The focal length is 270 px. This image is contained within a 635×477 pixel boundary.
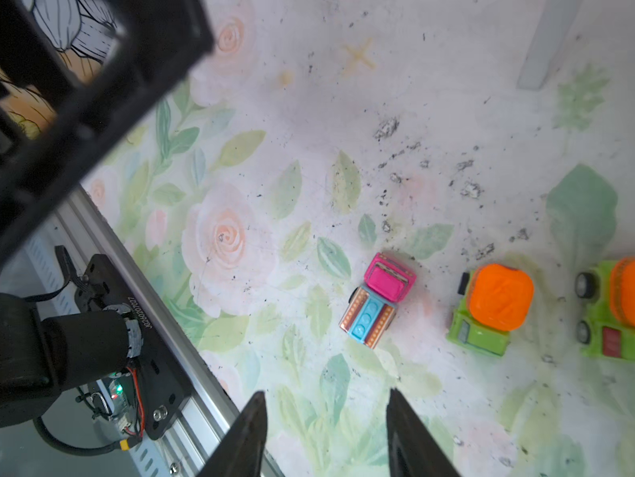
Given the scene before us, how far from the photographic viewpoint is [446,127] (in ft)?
0.578

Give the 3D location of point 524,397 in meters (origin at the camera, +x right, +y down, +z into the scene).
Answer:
(0.119, 0.086, 0.146)

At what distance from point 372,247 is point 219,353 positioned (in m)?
0.166

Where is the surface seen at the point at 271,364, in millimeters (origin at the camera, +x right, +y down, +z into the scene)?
(-38, 98, 219)

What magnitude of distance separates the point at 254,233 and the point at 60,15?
0.380 meters

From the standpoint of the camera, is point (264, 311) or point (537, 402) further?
point (264, 311)

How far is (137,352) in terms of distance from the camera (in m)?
0.270

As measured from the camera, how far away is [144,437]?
0.905ft

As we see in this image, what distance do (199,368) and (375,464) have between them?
0.563ft

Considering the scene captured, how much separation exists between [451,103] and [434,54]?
0.035 metres

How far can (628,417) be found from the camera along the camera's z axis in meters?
0.127

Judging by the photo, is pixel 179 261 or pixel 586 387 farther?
pixel 179 261

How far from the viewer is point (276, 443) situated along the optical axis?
212 mm

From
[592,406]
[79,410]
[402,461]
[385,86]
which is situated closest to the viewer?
[402,461]

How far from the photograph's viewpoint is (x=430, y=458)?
6.0 cm

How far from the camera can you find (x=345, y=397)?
0.190 metres

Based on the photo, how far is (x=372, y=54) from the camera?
0.203m

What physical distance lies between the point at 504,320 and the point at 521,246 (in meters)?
0.053

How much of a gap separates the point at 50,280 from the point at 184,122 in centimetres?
29.7

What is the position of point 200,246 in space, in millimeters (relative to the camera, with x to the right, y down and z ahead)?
(-113, 8, 263)

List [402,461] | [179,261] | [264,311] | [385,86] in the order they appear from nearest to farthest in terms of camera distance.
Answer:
[402,461], [385,86], [264,311], [179,261]

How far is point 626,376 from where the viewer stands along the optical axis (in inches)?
5.06
